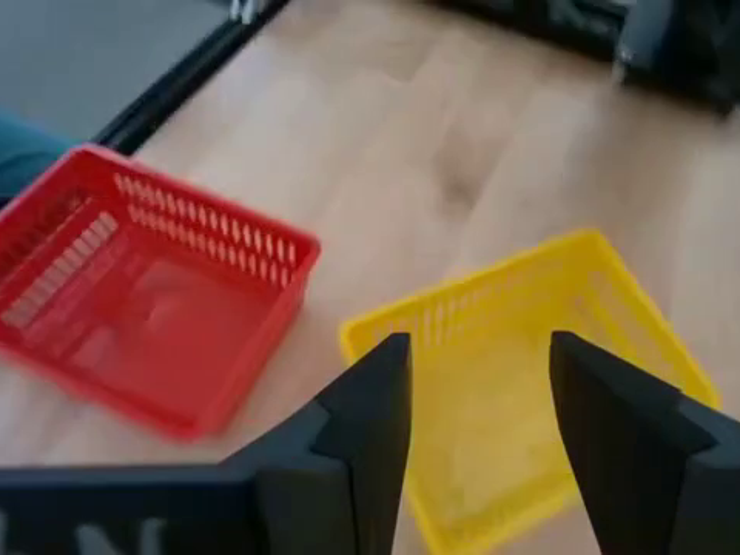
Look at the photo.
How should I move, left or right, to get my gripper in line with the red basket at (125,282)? left
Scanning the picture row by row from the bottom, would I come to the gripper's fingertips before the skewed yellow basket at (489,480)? no
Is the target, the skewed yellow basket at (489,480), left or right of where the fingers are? right
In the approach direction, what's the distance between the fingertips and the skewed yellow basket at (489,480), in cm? 11 cm
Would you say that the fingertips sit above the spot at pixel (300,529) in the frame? yes
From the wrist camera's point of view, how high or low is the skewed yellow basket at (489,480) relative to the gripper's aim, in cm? down 13 cm
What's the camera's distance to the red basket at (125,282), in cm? 29 cm
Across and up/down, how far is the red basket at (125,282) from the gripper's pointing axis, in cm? left 19 cm; down 5 cm
